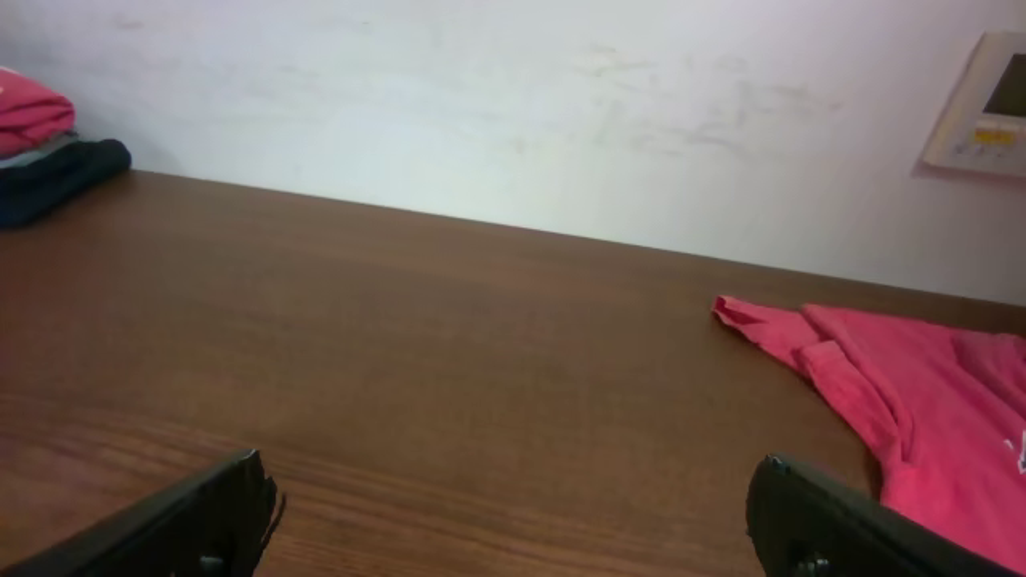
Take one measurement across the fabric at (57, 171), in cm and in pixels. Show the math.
Physical span ≈ 5.3 cm
Opposite edges: (51, 154), (68, 199)
Apparent span = √((68 − 51)² + (199 − 154)²) = 48 px
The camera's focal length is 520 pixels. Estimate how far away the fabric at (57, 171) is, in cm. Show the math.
Depth = focal length × physical span ÷ apparent span = 520 × 5.3 ÷ 48 = 57.4 cm
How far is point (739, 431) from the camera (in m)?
0.357
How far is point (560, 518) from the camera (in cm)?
28.3
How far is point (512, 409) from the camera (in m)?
0.354
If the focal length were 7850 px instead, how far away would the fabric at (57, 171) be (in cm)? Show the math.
Depth = focal length × physical span ÷ apparent span = 7850 × 5.3 ÷ 48 = 866.8 cm
